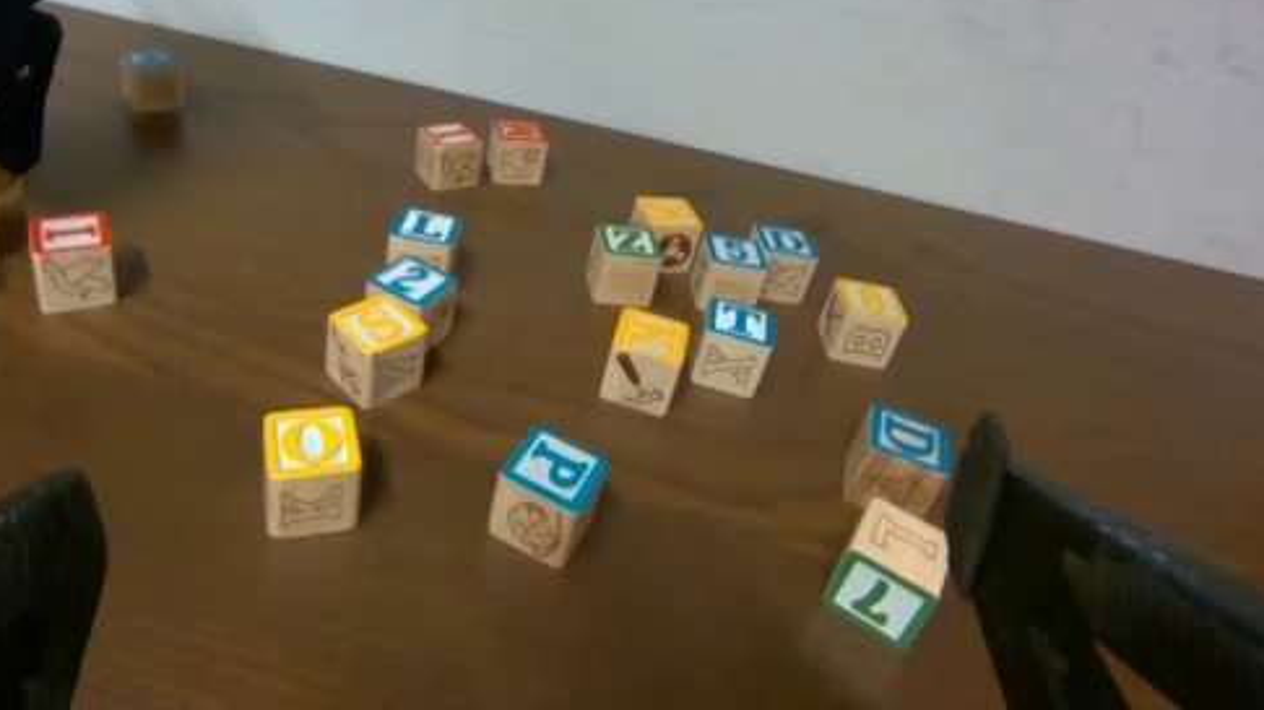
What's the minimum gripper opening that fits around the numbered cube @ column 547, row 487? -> 32 mm
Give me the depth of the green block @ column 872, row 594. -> 284 mm
